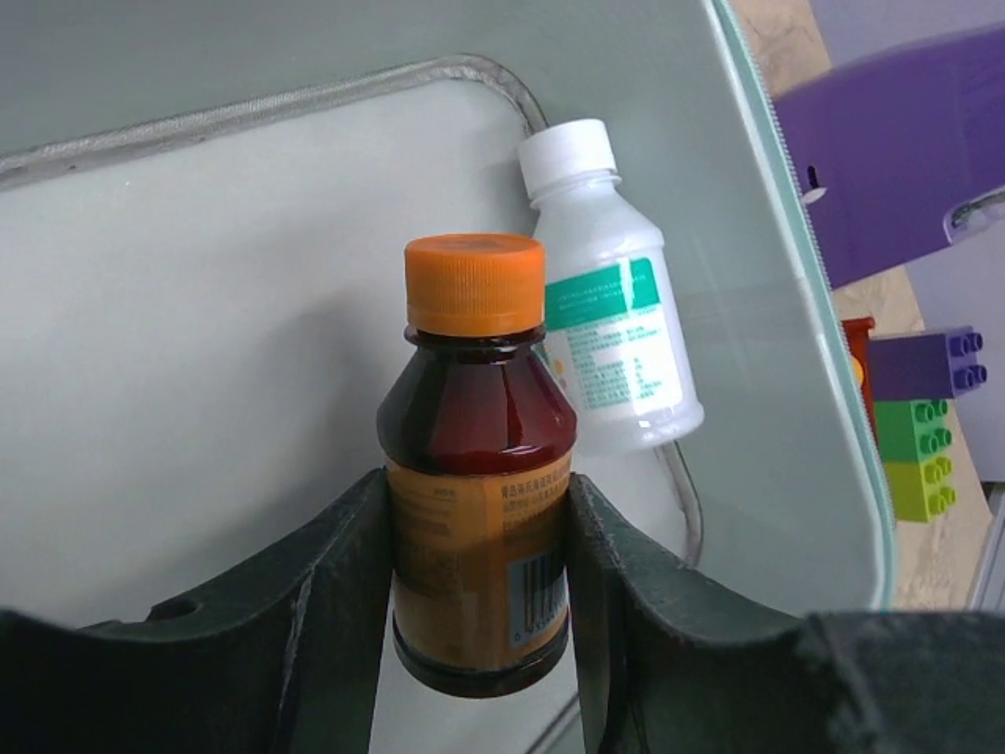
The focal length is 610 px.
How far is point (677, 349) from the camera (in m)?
0.19
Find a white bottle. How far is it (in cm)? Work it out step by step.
Pixel: (616, 354)
Opposite edges: (564, 125), (639, 448)
Span in the image = √((639 − 564)² + (448 − 125)²) = 332 px
True span ≈ 9.8 cm
Depth = focal length × true span / span in the image = 610 × 9.8 / 332 = 18.0 cm
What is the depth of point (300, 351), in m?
0.16
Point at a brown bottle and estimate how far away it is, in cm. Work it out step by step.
Pixel: (476, 424)
Opposite edges: (387, 465), (569, 465)
Span in the image = 569 − 387 = 182 px
True span ≈ 3.8 cm
Depth = focal length × true span / span in the image = 610 × 3.8 / 182 = 12.7 cm
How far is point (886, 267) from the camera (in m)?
0.30
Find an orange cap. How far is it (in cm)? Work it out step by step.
Pixel: (476, 283)
Opposite edges: (407, 285), (544, 285)
Span in the image = 544 − 407 = 137 px
True span ≈ 2.7 cm
Depth = focal length × true span / span in the image = 610 × 2.7 / 137 = 12.0 cm
